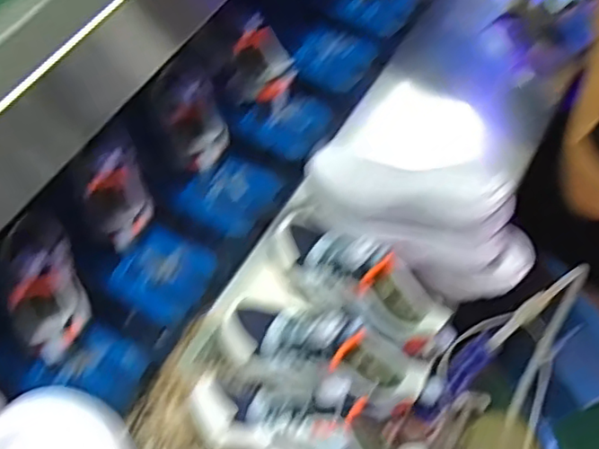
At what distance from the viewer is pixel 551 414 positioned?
118.3cm

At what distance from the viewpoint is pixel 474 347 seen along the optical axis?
55.3 cm

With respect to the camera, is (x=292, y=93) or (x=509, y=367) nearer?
(x=509, y=367)

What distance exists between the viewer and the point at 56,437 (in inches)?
10.80

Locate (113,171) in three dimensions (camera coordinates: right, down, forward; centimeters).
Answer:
(-21.6, -6.1, 72.7)

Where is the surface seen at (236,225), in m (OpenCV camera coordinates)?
(-0.080, 0.002, 0.796)

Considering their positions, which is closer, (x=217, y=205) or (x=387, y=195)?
(x=387, y=195)

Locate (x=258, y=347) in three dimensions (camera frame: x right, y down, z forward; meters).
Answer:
(-0.042, 0.126, 0.637)

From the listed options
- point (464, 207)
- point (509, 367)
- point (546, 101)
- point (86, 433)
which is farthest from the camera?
point (546, 101)

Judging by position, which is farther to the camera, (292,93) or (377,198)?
(292,93)

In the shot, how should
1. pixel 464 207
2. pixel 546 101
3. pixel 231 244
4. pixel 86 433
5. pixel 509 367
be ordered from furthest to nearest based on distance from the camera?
pixel 546 101 → pixel 231 244 → pixel 509 367 → pixel 464 207 → pixel 86 433

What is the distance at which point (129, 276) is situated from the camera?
743 mm

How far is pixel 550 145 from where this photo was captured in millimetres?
944

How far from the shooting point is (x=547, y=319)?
596 millimetres

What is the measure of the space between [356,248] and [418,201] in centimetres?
8.0

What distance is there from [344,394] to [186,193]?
0.353m

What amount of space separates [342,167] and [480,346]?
0.813ft

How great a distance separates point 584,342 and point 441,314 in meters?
0.567

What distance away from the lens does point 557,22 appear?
0.928m

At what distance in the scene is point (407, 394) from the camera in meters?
0.582

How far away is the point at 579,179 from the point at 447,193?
0.850 ft

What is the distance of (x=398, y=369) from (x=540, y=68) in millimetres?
645

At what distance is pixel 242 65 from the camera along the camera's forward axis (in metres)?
0.853
